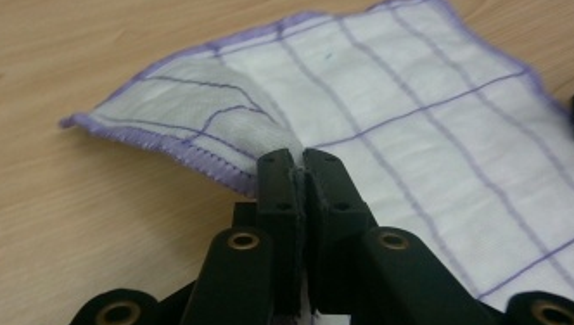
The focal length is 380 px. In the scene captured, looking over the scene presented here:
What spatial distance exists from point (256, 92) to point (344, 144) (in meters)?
0.06

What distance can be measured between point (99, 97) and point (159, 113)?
5.0 centimetres

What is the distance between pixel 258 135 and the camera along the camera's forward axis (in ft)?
0.44

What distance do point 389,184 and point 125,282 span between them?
13.2 centimetres

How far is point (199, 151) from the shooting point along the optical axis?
0.14m

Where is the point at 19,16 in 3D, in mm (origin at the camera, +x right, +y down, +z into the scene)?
(-167, -91, 223)

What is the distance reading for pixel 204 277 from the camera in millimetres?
62

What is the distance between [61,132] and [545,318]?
0.656ft

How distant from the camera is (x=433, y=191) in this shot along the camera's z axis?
0.633ft

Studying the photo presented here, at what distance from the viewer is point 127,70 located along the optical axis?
0.695 ft

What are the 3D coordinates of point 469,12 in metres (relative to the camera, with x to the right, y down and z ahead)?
(0.137, -0.113, 0.294)

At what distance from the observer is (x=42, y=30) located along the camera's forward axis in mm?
220

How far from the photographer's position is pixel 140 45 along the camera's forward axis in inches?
8.82

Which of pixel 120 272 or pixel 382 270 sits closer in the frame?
pixel 382 270

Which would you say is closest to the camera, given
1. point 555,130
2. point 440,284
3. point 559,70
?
point 440,284

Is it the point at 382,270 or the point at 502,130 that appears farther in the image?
the point at 502,130

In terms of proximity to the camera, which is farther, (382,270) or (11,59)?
(11,59)

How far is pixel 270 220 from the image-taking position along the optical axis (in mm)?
80

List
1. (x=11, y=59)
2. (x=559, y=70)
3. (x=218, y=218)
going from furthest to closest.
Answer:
(x=559, y=70), (x=11, y=59), (x=218, y=218)

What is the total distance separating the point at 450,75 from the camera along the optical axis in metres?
0.24

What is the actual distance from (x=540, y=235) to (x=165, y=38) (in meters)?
0.23

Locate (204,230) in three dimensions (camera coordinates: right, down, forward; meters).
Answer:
(-0.037, 0.030, 0.165)
